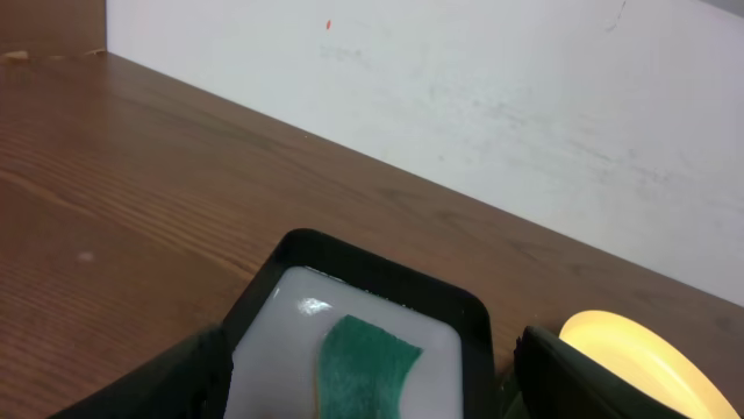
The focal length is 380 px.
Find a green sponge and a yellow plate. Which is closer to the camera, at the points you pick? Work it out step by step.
Green sponge: at (365, 359), depth ≈ 25.4 cm
Yellow plate: at (626, 348), depth ≈ 36.6 cm
Compare the depths: 25.4 < 36.6
Closer: green sponge
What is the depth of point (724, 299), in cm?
61.6
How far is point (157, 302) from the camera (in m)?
0.28
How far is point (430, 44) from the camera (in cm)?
51.3
